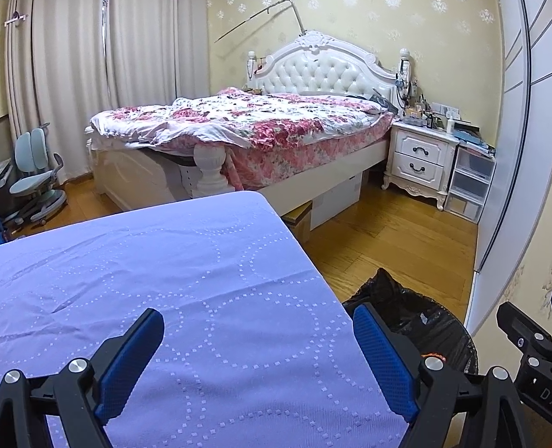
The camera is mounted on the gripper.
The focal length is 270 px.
Which one's nearer, the lilac tablecloth at [124, 277] or the white nightstand at [421, 155]?
[a] the lilac tablecloth [b] the white nightstand

[a] the lilac tablecloth

Work out how far the bed at [254, 121] is from the camera's viewpoint.
[a] 1.82 m [b] 0.94 m [c] 0.49 m [d] 3.50 m

[b] 0.94 m

What's the camera depth reading for the spot at pixel [231, 280]?
[a] 0.14 m [b] 0.29 m

[b] 0.29 m

For this image, is the spot at pixel [292, 81] less than 3.5 m away from the camera?
[a] Yes [b] No

[a] Yes

Of the spot at pixel [304, 37] and the spot at pixel [305, 189], which sits deeper in the scene?
[a] the spot at pixel [304, 37] [b] the spot at pixel [305, 189]

[a] the spot at pixel [304, 37]

Let me know the depth of the spot at pixel [320, 68].
[a] 1.13 m [b] 0.28 m [c] 0.57 m [d] 2.26 m

[d] 2.26 m

Distance of the spot at pixel [377, 120] from the lens?
[a] 1.56 m [b] 1.03 m

[a] 1.56 m

depth of the spot at pixel [211, 364]
[a] 0.20 m [b] 0.36 m

[a] 0.20 m

